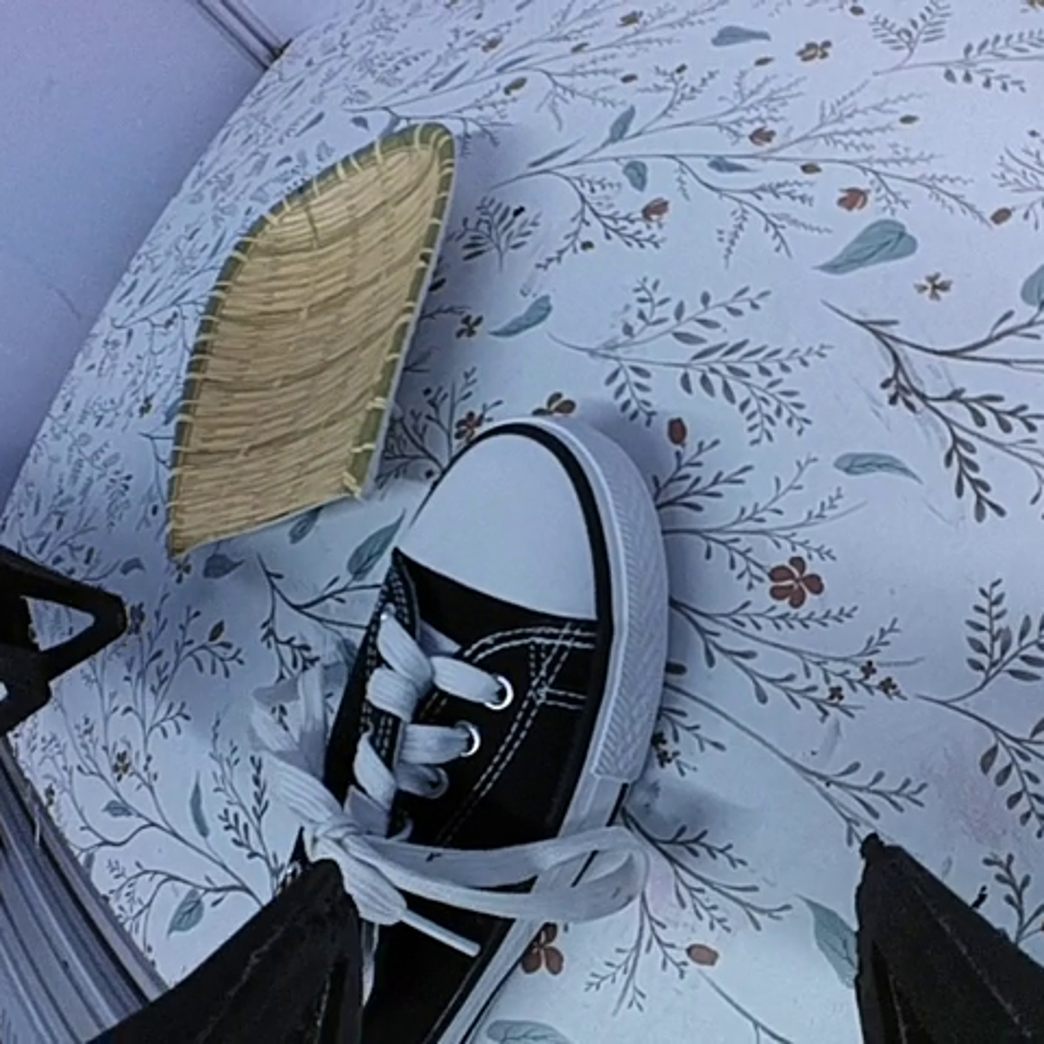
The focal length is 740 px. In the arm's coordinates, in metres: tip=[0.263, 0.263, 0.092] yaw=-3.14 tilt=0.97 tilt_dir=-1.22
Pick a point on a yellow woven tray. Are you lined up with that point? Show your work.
Yellow woven tray: at (305, 327)
Spot straight below the gripper: (768, 868)
Gap right in the picture ≈ -0.197 m
Gap up in the picture ≈ 0.241 m
Picture right, in the arm's axes = (cos(yaw), sin(yaw)) = (cos(-3.14), sin(-3.14)) = (-1.000, -0.002)
Picture up, in the arm's axes = (-sin(yaw), cos(yaw)) = (0.002, -1.000)
Move = gap right × picture right + gap up × picture up = -0.197 × (-1.000, -0.002) + 0.241 × (0.002, -1.000) = (0.197, -0.241) m
Goal = tip + move = (0.263, 0.263) + (0.197, -0.241) = (0.460, 0.022) m
Length of the move = √(0.197² + (-0.241)²) = 0.311 m
Lined up (within 0.02 m)? 0.311 ≥ 0.02, so no
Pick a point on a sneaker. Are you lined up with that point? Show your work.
Sneaker: at (494, 718)
Spot straight below the gripper: (768, 868)
Gap right in the picture ≈ -0.059 m
Gap up in the picture ≈ 0.040 m
Picture right, in the arm's axes = (cos(yaw), sin(yaw)) = (cos(-3.14), sin(-3.14)) = (-1.000, -0.002)
Picture up, in the arm's axes = (-sin(yaw), cos(yaw)) = (0.002, -1.000)
Move = gap right × picture right + gap up × picture up = -0.059 × (-1.000, -0.002) + 0.040 × (0.002, -1.000) = (0.059, -0.040) m
Goal = tip + move = (0.263, 0.263) + (0.059, -0.040) = (0.322, 0.223) m
Length of the move = √(0.059² + (-0.040)²) = 0.071 m
Lined up (within 0.02 m)? 0.071 ≥ 0.02, so no
